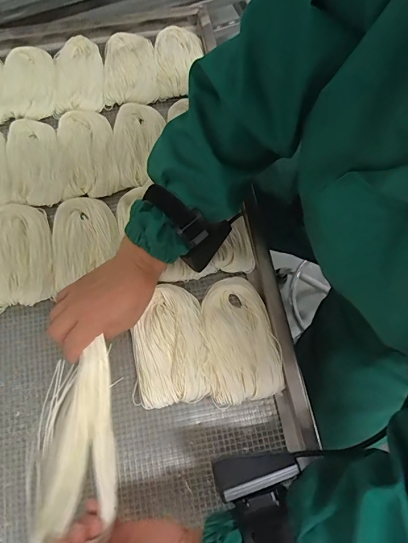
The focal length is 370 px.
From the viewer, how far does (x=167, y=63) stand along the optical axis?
1.916 feet

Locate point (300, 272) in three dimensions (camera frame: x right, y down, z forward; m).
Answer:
(0.271, 0.003, 1.050)

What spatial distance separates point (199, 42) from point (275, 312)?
0.466 metres

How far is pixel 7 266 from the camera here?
0.477 m

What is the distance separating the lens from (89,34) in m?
0.613

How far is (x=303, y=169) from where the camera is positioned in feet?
1.206

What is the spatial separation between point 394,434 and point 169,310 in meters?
0.265

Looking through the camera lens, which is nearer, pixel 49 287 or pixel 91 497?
pixel 91 497

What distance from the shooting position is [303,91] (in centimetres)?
29.7

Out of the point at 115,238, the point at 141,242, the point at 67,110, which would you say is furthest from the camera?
the point at 67,110

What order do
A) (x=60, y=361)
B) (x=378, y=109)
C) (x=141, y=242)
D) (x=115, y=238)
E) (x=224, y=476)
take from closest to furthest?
1. (x=378, y=109)
2. (x=224, y=476)
3. (x=141, y=242)
4. (x=60, y=361)
5. (x=115, y=238)

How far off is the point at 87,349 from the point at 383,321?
302 millimetres

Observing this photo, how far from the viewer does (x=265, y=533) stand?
278mm

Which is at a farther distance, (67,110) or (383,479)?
(67,110)

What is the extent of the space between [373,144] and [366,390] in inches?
12.50

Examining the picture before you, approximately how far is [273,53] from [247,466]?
0.343 m

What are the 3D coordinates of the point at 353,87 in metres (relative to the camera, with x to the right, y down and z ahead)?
(0.108, -0.134, 0.269)

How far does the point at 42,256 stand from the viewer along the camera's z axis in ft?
1.586

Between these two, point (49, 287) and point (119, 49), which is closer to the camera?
point (49, 287)

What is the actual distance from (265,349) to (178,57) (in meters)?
0.477

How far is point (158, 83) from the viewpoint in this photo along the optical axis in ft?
1.871

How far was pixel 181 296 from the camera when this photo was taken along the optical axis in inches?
18.45

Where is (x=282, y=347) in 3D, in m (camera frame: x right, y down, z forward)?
(0.095, 0.092, 0.450)
